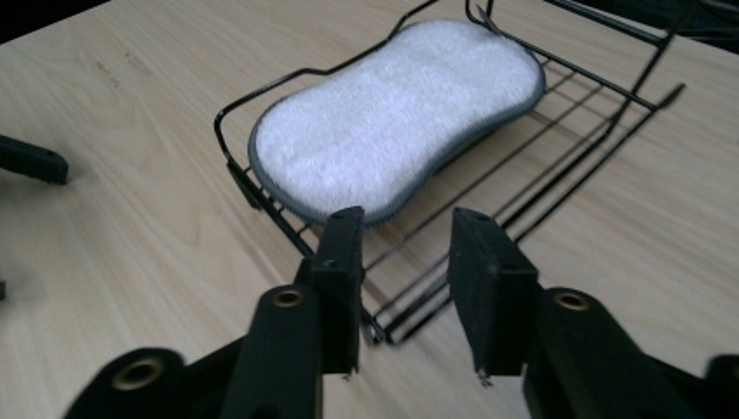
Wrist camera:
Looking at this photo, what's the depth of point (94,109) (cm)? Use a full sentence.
From the lens, point (94,109) is about 29.6 cm away.
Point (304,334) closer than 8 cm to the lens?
yep
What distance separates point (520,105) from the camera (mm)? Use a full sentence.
Point (520,105) has a depth from the camera of 190 mm.
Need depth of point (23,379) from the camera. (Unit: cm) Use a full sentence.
Point (23,379) appears at a camera distance of 18.0 cm.
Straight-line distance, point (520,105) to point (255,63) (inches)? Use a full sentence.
Going straight from point (520,105) to point (255,63) covers 8.6 in.
